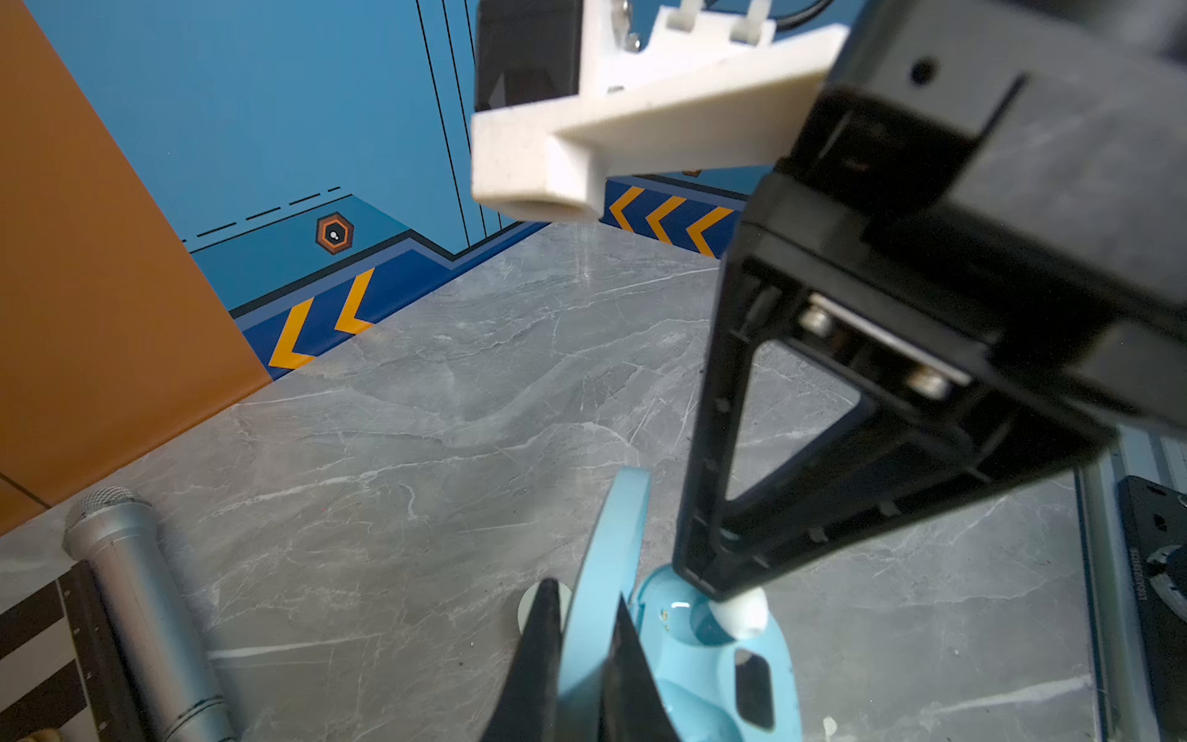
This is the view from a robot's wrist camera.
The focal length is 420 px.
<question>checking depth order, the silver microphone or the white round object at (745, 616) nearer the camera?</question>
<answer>white round object</answer>
